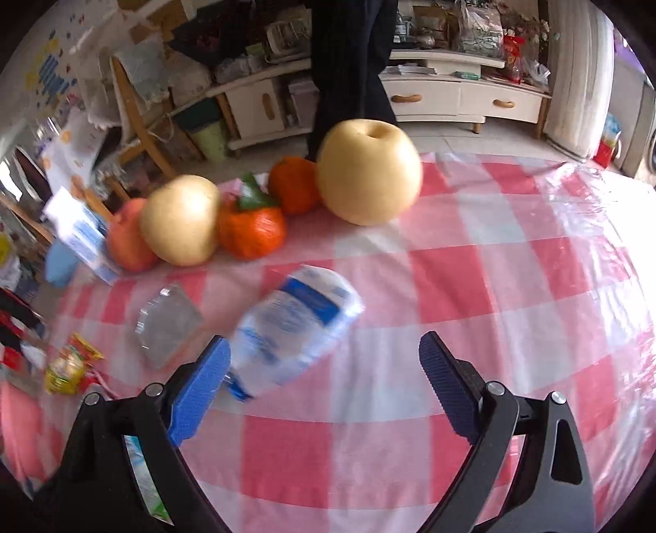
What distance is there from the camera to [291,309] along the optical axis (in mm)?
138

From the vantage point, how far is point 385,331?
14.4cm

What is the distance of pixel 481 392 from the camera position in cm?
6.5

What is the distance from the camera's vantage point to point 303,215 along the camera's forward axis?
21.2 centimetres

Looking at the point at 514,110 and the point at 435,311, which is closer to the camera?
the point at 435,311

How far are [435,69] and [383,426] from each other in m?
1.27

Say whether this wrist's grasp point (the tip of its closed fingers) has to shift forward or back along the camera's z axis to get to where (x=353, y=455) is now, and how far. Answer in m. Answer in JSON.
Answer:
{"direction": "back", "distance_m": 0.023}

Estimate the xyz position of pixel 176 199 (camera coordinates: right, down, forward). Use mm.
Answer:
(-109, -51, 157)

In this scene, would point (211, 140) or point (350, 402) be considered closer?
point (350, 402)

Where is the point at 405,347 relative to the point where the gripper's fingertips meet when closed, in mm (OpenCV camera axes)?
(45, 9, 7)

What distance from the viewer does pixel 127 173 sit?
41.32 inches

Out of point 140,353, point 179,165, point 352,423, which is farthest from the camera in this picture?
point 179,165

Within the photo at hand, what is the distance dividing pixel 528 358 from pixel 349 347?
0.381ft

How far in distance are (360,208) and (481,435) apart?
5.88 inches

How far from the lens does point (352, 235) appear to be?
0.19 meters

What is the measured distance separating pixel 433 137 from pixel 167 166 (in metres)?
1.30

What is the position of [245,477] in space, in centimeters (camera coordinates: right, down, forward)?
(-4.7, 12.3, 10.5)

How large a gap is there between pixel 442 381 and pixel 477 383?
0.055 feet

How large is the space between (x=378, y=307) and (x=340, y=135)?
11.4cm

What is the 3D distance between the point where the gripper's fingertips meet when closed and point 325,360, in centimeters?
2.1

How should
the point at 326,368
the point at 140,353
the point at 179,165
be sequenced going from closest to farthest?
the point at 326,368 → the point at 140,353 → the point at 179,165

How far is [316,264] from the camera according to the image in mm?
181

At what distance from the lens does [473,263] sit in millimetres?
156

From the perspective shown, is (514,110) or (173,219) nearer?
(173,219)

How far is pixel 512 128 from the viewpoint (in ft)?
3.19

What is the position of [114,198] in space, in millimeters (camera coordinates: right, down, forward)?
(-1247, -416, 1062)

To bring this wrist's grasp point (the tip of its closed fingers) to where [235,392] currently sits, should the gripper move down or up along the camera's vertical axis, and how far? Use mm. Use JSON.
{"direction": "down", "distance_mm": 36}
